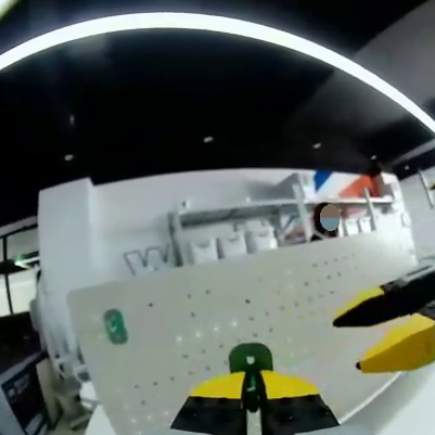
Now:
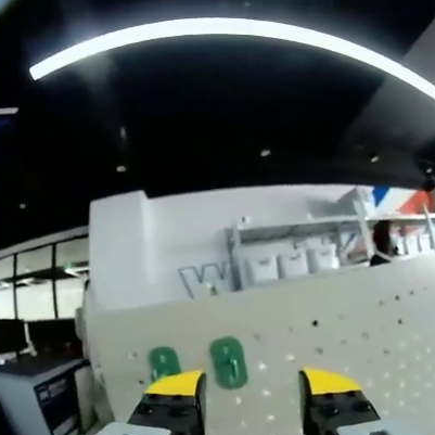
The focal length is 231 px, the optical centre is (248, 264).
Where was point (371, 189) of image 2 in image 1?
[313, 173]
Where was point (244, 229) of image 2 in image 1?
[184, 213]
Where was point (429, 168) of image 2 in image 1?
[373, 155]
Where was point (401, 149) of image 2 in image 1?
[345, 137]
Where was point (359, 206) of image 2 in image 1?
[298, 190]
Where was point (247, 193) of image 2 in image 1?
[189, 178]
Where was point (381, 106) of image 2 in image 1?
[327, 97]
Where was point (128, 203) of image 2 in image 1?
[75, 191]
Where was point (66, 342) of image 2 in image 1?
[25, 336]
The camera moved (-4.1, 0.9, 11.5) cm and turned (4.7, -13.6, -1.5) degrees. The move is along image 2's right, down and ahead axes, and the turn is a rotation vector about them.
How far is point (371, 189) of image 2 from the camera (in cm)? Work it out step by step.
In image 1: (313, 173)
Lens distortion: too large to triangulate
Depth ≈ 325.9 cm
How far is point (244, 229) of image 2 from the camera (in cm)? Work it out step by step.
In image 1: (184, 213)
Lens distortion: small
With the camera's turn undone = (184, 213) rotated by (-4.7, 13.6, 1.5) degrees = (242, 233)
Disparity in y = 233 - 229 = 4 px, too small to triangulate
Depth ≈ 220.1 cm
